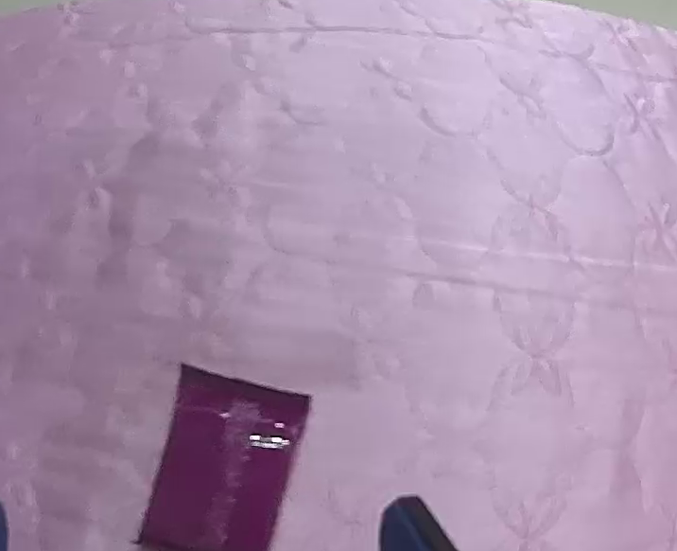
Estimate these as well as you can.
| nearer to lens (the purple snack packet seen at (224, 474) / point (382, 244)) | The purple snack packet seen at (224, 474) |
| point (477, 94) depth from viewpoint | 29 centimeters |
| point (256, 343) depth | 23 centimeters |
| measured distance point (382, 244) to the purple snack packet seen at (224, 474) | 12 centimeters |
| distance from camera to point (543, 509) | 20 centimeters |
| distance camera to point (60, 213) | 26 centimeters |
